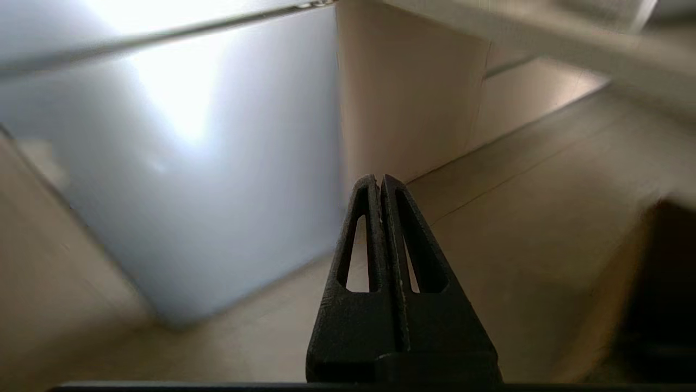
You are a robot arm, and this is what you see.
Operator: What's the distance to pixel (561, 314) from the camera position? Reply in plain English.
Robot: It's roughly 1006 millimeters from the lens.
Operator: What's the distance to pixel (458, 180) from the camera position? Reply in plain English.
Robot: It's roughly 1444 millimeters from the lens.
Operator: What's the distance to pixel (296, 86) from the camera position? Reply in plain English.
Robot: It's roughly 764 millimeters from the lens.
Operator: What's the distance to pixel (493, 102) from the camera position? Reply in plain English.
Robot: It's roughly 1326 millimeters from the lens.
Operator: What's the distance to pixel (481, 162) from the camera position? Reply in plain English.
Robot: It's roughly 1519 millimeters from the lens.
